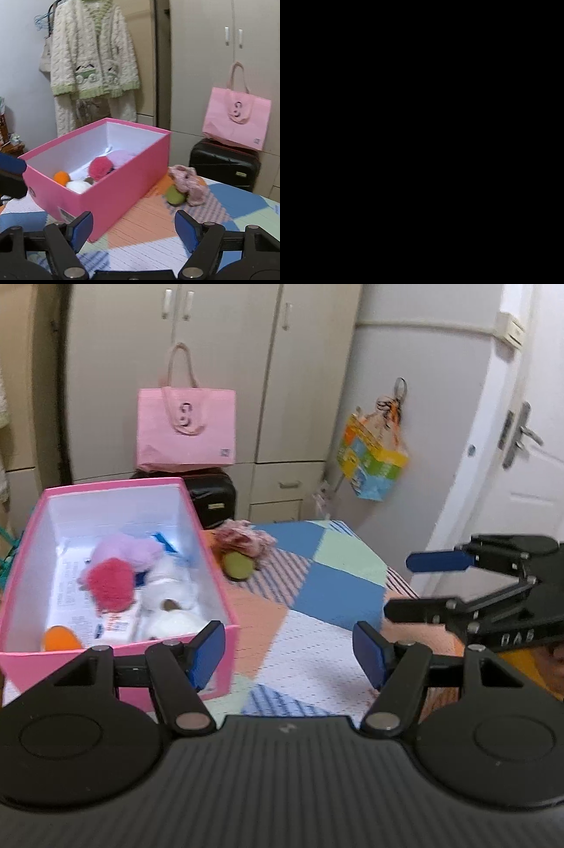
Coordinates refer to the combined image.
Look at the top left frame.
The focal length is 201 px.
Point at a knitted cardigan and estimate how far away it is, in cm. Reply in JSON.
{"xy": [90, 51], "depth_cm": 93.3}
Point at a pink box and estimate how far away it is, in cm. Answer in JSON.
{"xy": [115, 187], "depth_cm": 32.6}
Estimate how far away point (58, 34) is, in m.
0.81
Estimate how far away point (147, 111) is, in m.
1.35
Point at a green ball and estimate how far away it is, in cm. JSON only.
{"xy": [174, 194], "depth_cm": 38.5}
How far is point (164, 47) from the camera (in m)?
1.16
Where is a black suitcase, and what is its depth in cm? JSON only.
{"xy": [225, 163], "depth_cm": 86.4}
